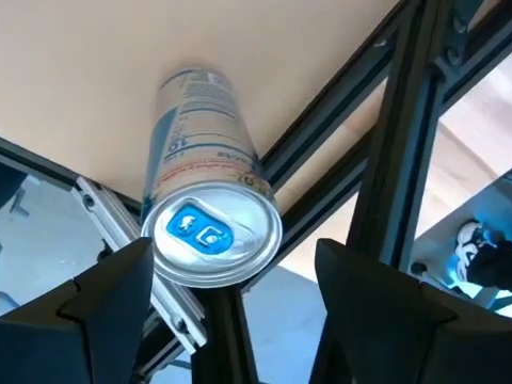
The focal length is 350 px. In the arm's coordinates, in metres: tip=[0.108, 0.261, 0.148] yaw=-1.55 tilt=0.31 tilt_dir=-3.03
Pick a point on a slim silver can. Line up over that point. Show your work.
Slim silver can: pixel (200, 149)
Where the gripper would land: (233, 210)
Error right in the picture ≈ -0.012 m
Error up in the picture ≈ 0.013 m
Picture right, in the arm's axes = (cos(yaw), sin(yaw)) = (cos(-1.55), sin(-1.55)) = (0.021, -1.000)
Picture up, in the arm's axes = (-sin(yaw), cos(yaw)) = (1.000, 0.021)
Move = error right × picture right + error up × picture up = -0.012 × (0.021, -1.000) + 0.013 × (1.000, 0.021) = (0.013, 0.012) m
New position = tip + move = (0.108, 0.261) + (0.013, 0.012) = (0.121, 0.273) m
Length of the move = √(0.013² + 0.012²) = 0.018 m
Already lined up (within 0.02 m)? 0.018 < 0.02, so yes
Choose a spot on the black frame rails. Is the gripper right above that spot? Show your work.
Black frame rails: pixel (328, 107)
Where the gripper would land: (233, 210)
Error right in the picture ≈ 0.073 m
Error up in the picture ≈ -0.014 m (as if seen from straight overhead; perspective puts the point's pixel above the landing spot)
Picture right, in the arm's axes = (cos(yaw), sin(yaw)) = (cos(-1.55), sin(-1.55)) = (0.021, -1.000)
Picture up, in the arm's axes = (-sin(yaw), cos(yaw)) = (1.000, 0.021)
Move = error right × picture right + error up × picture up = 0.073 × (0.021, -1.000) + (-0.014) × (1.000, 0.021) = (-0.012, -0.073) m
New position = tip + move = (0.108, 0.261) + (-0.012, -0.073) = (0.096, 0.188) m
Length of the move = √((-0.012)² + (-0.073)²) = 0.074 m
Lined up (within 0.02 m)? 0.074 ≥ 0.02, so no
